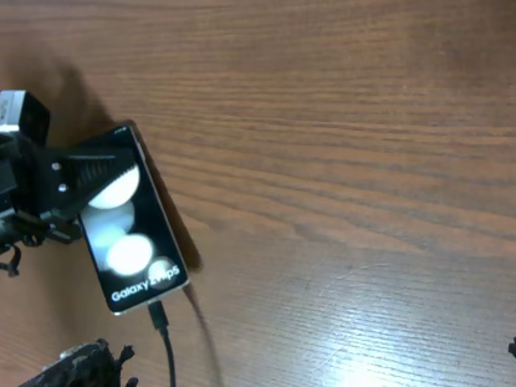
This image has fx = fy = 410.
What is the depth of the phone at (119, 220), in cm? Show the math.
Real size ≈ 6.9 cm
Edge pixels: (83, 233), (161, 205)
Size in the image = √((161 − 83)² + (233 − 205)²) = 83 px
Distance from the camera = focal length × real size ÷ size in the image = 410 × 6.9 ÷ 83 = 34.1 cm
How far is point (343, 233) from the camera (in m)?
0.308
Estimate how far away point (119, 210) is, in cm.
35.0
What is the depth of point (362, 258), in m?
0.304
